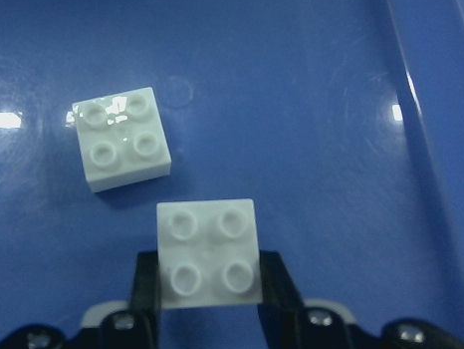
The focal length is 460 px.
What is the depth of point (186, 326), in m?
0.170
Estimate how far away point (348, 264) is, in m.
0.182
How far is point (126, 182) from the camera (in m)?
0.184
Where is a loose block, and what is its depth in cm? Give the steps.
Location: (121, 137)
Edges: (108, 96), (130, 182)
Apparent size = sqrt((130 - 108)**2 + (182 - 96)**2) = 89 px
True size ~ 3.4 cm
Depth = focal length * true size / apparent size = 460 * 3.4 / 89 = 17.6 cm
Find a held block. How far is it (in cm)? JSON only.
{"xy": [209, 253], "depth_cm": 14.7}
